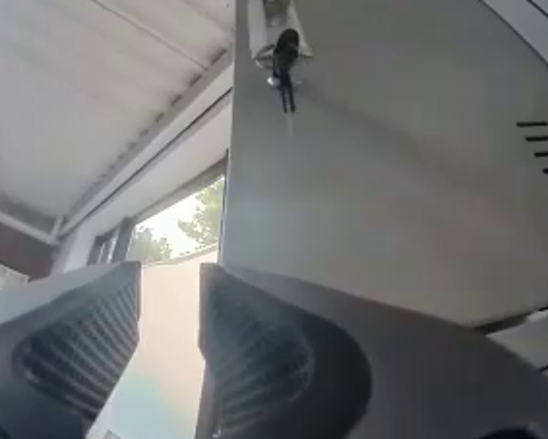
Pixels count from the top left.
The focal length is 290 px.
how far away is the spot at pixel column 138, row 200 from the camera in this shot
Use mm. 2446
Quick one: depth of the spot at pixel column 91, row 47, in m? 1.305
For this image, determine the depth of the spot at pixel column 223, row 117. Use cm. 157.8
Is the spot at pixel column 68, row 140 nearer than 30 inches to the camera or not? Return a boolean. false
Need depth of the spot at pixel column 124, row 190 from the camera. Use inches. 91.6
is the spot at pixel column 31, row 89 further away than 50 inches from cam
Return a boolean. true
